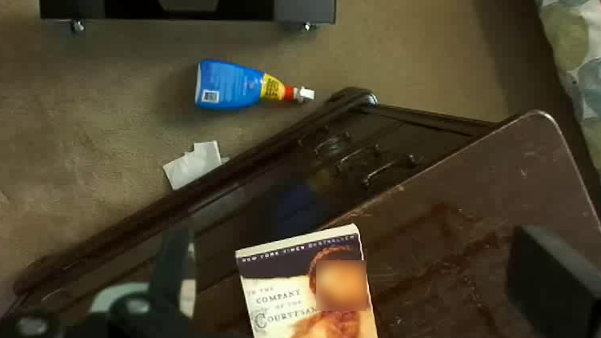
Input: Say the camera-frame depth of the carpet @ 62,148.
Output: Its depth is about 132.1 centimeters.
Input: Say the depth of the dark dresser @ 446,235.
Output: Its depth is about 67.9 centimeters.
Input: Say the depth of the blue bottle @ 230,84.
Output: Its depth is about 130.0 centimeters.
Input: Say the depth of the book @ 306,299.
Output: Its depth is about 63.2 centimeters.
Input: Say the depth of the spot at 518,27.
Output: Its depth is about 147.2 centimeters.
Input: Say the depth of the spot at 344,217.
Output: Its depth is about 65.3 centimeters.
